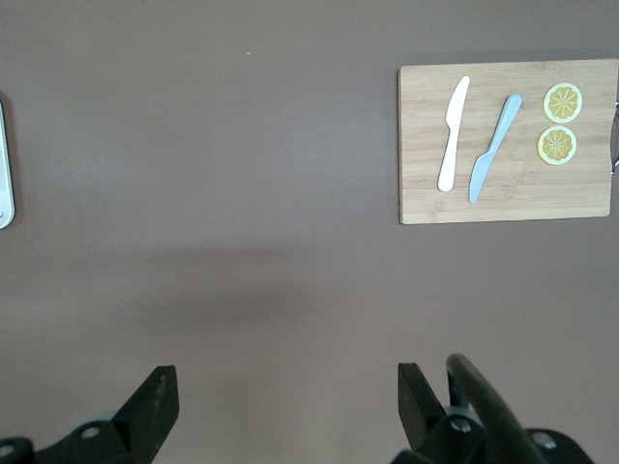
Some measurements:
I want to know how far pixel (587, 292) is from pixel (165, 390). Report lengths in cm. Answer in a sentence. The distance from pixel (587, 292) to pixel (165, 390) is 69.2 cm.
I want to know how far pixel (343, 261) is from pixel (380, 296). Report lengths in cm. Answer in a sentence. The distance from pixel (343, 261) to pixel (380, 296) is 8.3 cm.
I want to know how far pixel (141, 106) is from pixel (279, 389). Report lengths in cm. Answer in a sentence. The distance from pixel (141, 106) to pixel (279, 389) is 50.3 cm.
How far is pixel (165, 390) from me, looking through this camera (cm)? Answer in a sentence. In camera coordinates, pixel (165, 390) has a depth of 13.8 cm.
